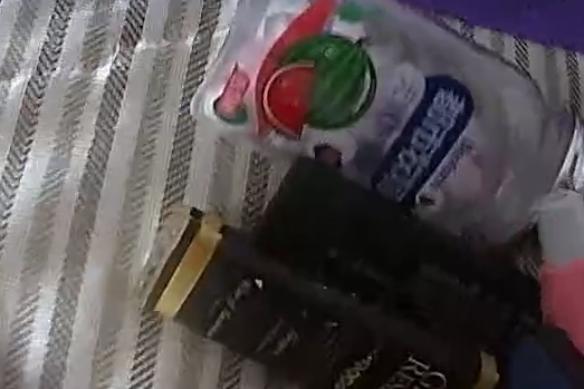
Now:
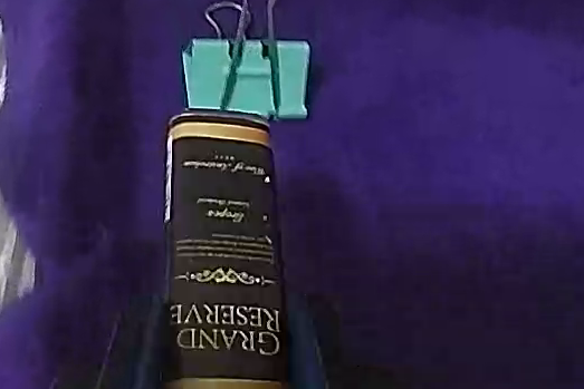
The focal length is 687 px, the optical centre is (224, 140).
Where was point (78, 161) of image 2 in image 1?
out of view
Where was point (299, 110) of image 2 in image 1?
out of view
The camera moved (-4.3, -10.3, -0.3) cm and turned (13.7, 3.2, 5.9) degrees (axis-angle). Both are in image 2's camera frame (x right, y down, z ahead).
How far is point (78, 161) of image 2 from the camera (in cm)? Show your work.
Match in image 1: out of view, so can't triangulate
Depth by eye: about 18.1 cm
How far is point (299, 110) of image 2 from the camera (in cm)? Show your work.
Match in image 1: out of view, so can't triangulate
Depth by eye: about 23.7 cm
